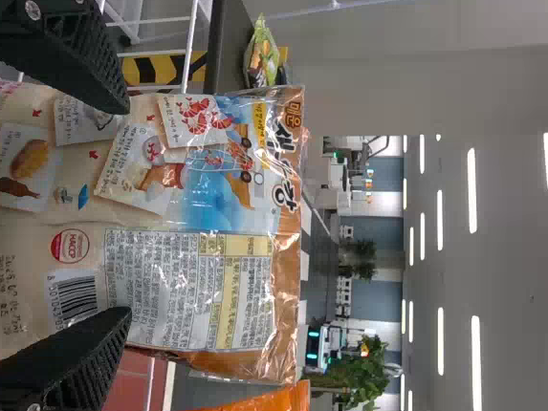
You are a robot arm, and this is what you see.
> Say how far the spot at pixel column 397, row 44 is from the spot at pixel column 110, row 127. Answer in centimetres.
154.8 centimeters
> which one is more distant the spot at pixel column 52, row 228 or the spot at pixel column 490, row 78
the spot at pixel column 490, row 78
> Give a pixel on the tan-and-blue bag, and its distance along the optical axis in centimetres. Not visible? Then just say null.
column 191, row 173, 18.9 centimeters
